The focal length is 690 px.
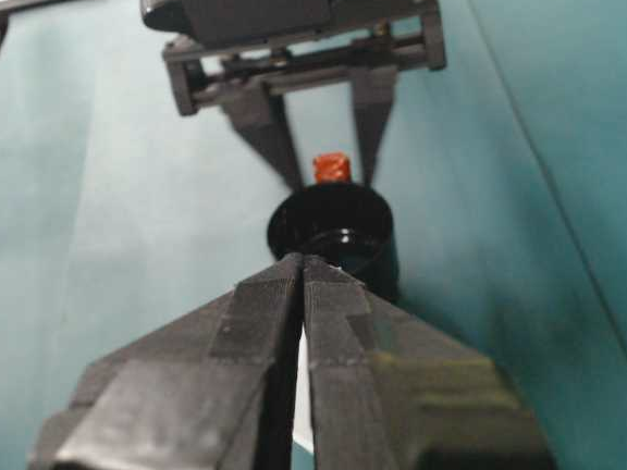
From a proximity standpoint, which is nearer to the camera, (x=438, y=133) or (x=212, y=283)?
(x=212, y=283)

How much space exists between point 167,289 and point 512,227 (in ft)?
0.756

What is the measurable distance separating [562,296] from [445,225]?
0.091 metres

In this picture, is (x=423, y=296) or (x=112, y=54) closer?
(x=423, y=296)

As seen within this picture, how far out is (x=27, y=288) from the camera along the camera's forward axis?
1.576ft

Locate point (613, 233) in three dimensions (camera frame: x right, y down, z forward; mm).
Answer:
(188, -1, 421)

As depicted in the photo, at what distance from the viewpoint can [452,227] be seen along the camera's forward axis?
1.468 feet

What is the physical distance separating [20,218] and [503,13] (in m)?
0.440

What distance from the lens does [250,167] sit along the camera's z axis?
52.4 centimetres

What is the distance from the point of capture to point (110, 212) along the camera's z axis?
0.518 metres

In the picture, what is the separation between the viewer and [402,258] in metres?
0.439

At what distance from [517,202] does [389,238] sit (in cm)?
12.2

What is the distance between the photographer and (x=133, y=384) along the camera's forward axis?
0.065 m

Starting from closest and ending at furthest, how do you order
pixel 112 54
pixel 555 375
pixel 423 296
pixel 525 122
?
pixel 555 375 → pixel 423 296 → pixel 525 122 → pixel 112 54

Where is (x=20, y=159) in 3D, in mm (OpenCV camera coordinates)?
(-248, -64, 585)

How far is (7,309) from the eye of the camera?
47.1 cm

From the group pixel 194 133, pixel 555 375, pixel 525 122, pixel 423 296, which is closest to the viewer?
pixel 555 375

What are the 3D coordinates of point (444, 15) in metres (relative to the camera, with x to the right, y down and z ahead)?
(0.117, -0.196, 0.614)

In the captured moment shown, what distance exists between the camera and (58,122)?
2.004 feet

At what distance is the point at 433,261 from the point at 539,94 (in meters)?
0.183

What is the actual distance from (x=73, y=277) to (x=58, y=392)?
0.304 feet

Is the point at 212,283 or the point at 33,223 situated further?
the point at 33,223

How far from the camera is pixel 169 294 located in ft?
1.486
